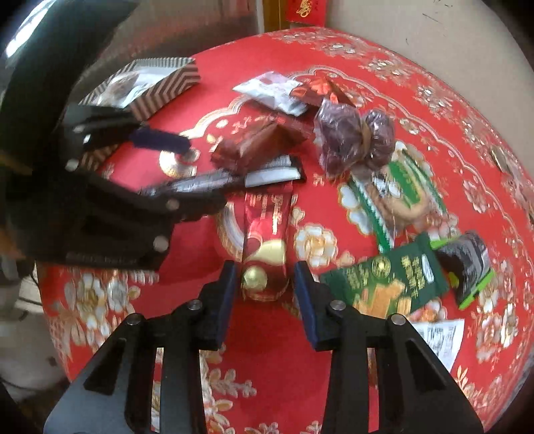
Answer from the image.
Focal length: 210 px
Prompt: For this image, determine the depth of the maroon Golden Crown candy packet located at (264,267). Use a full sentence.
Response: The camera sees the maroon Golden Crown candy packet located at (264,267) at a depth of 118 millimeters.

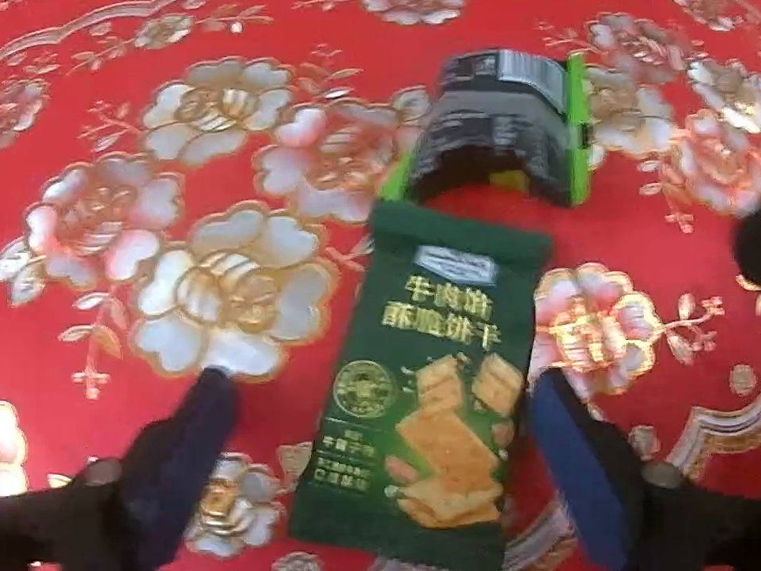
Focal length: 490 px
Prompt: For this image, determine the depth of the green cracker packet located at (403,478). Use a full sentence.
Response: The camera sees the green cracker packet located at (403,478) at a depth of 104 millimeters.

